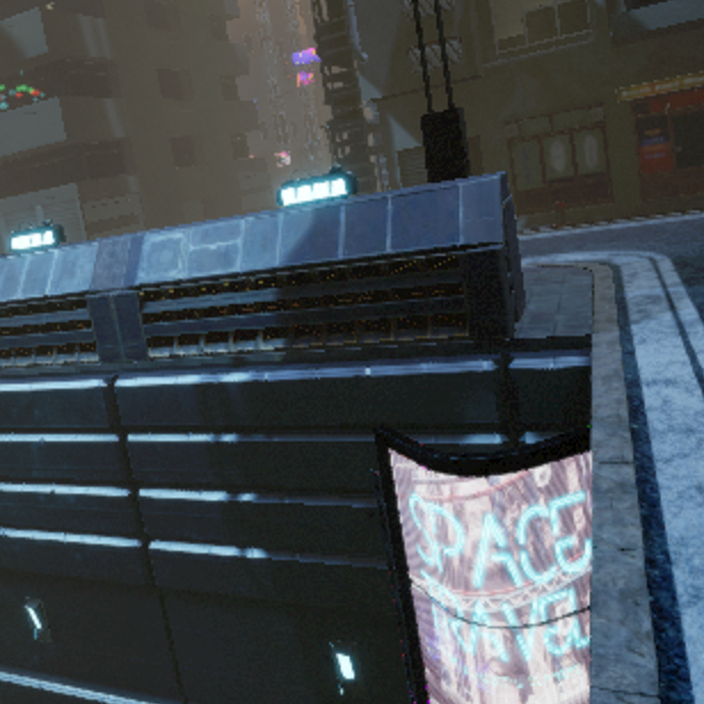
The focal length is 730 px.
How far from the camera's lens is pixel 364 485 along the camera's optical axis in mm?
10548

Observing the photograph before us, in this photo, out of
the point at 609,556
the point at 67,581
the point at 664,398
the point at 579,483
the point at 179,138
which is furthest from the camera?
the point at 179,138

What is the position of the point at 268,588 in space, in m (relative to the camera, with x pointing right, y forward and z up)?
(-1.37, 11.54, -3.58)

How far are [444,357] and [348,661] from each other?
16.3 feet

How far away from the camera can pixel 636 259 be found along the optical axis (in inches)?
537

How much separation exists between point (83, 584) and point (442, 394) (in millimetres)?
7744

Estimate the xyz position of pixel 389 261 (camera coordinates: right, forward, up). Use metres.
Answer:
(0.43, 9.94, 1.24)

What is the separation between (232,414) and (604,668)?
7543mm

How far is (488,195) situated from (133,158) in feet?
68.2

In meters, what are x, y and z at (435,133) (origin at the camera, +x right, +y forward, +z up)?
(1.22, 11.58, 3.43)

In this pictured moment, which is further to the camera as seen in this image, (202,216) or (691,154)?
(202,216)

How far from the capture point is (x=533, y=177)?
69.5ft

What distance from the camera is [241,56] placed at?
37100 millimetres

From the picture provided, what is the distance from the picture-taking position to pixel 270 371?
10.6 metres

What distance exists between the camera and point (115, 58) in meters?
26.3

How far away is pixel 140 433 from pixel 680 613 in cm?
886

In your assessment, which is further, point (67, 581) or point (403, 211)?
point (67, 581)

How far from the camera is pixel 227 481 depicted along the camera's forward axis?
36.7ft

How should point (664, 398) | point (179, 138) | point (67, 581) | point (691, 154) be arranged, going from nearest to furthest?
point (664, 398)
point (67, 581)
point (691, 154)
point (179, 138)

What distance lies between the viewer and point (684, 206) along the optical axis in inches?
734

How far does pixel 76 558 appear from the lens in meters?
12.6

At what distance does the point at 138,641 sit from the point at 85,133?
18.1m

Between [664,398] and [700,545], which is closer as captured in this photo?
[700,545]
